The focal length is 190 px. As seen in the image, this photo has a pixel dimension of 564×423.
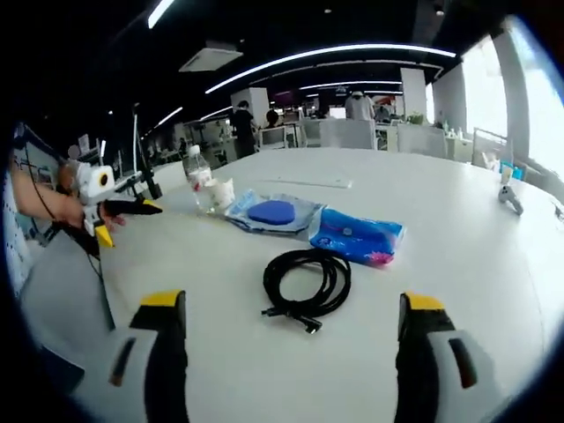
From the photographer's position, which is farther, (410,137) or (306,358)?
(410,137)

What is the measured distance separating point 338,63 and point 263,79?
94.31 inches

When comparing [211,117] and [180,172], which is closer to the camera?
[180,172]

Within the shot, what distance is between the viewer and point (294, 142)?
3.77 m

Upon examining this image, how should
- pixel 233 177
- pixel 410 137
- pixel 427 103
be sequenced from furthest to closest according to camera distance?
1. pixel 427 103
2. pixel 410 137
3. pixel 233 177

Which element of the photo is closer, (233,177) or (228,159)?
(233,177)

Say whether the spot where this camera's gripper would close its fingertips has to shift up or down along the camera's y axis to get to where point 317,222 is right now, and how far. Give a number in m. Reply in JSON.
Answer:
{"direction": "up", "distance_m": 0.041}

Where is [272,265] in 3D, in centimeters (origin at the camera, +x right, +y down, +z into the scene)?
(-2.4, 7.1, 24.7)

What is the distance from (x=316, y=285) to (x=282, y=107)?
12.799 ft

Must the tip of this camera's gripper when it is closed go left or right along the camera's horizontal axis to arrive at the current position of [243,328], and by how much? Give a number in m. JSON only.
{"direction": "left", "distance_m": 0.064}

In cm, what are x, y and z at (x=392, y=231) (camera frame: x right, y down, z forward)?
(15.4, 2.6, 24.8)

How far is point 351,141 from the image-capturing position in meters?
1.41

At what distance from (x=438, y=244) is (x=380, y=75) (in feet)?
20.64

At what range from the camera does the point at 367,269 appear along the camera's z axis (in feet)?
0.76

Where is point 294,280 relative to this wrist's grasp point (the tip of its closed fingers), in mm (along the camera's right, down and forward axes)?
(-5, 34, 108)

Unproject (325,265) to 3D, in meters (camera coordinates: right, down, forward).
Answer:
(0.048, 0.070, 0.239)

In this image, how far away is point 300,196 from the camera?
472mm

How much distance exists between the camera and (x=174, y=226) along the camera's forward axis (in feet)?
1.37

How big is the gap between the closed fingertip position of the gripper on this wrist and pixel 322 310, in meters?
0.08

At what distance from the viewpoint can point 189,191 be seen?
673mm

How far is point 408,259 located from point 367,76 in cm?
632.3

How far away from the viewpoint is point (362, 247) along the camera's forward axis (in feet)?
0.84

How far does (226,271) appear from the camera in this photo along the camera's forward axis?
0.26m

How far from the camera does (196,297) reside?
21.9cm

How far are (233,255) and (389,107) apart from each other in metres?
6.18

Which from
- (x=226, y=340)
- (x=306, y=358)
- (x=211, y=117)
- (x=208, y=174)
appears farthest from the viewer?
(x=211, y=117)
